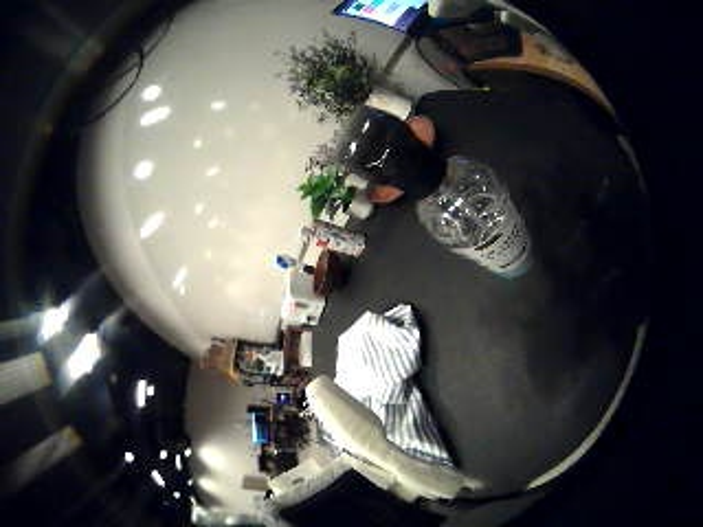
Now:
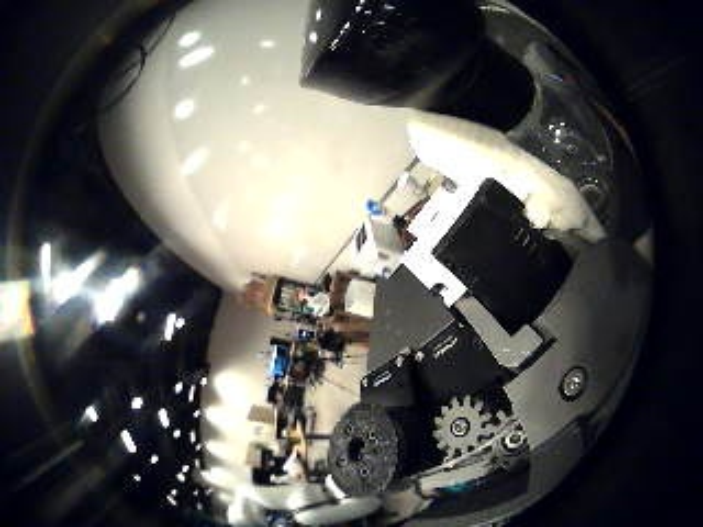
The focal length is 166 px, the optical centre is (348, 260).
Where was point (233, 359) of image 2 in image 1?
[213, 430]
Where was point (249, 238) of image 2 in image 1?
[199, 302]
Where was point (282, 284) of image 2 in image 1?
[241, 346]
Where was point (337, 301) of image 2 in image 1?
[291, 357]
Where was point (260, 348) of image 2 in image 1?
[237, 417]
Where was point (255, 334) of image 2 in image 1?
[230, 404]
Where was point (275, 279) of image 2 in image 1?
[234, 343]
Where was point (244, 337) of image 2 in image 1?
[220, 406]
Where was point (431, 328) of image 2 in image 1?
hidden
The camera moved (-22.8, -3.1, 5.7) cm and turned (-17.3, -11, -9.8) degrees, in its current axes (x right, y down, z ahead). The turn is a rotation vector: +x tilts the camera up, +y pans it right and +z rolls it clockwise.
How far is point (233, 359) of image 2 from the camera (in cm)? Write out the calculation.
Same point in image 1: (213, 430)
Lens distortion: too large to triangulate
Depth ~ 450.2 cm
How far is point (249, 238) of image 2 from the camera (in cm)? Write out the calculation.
Same point in image 1: (199, 302)
Lens distortion: too large to triangulate
Depth ~ 149.2 cm
